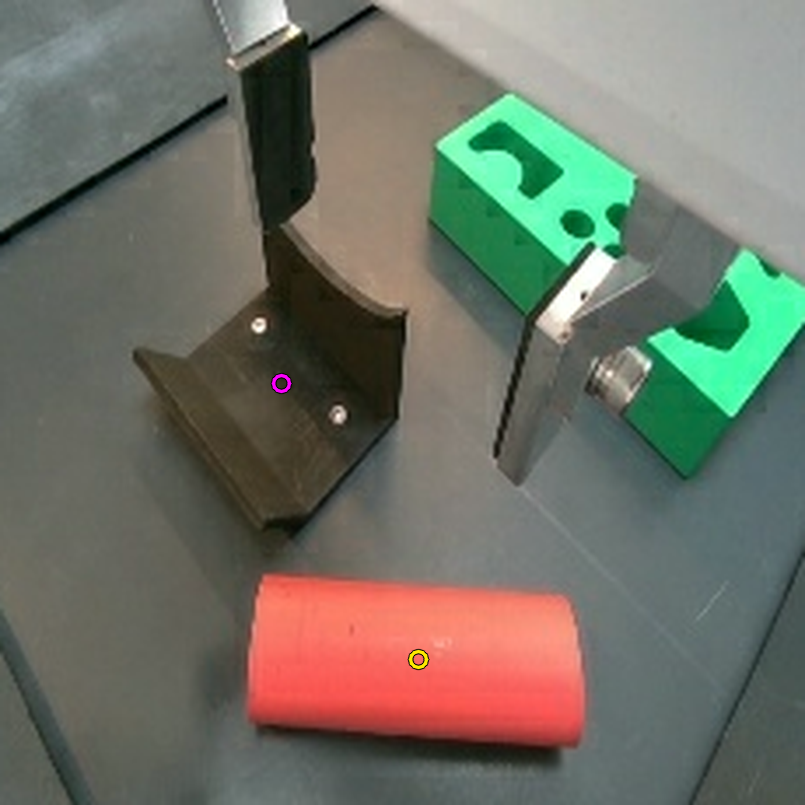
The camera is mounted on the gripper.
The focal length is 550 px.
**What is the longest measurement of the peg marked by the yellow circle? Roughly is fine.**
15 cm end to end.

